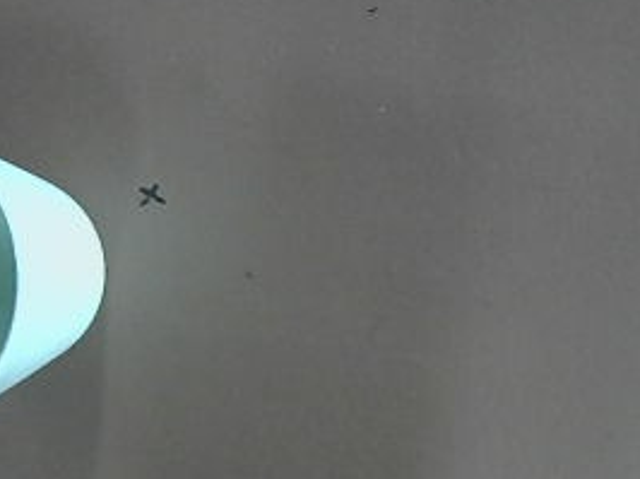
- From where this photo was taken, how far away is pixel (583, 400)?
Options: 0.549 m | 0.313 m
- 0.313 m
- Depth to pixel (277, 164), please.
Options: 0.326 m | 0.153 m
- 0.326 m
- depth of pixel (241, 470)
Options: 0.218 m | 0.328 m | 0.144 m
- 0.328 m
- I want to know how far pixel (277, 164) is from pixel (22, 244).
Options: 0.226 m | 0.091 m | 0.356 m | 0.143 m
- 0.091 m
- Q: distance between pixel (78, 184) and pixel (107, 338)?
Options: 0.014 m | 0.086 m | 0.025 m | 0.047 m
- 0.047 m
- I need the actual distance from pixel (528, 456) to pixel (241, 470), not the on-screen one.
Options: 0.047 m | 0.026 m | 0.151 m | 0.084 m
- 0.084 m
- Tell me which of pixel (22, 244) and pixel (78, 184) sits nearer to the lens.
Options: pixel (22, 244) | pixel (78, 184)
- pixel (22, 244)
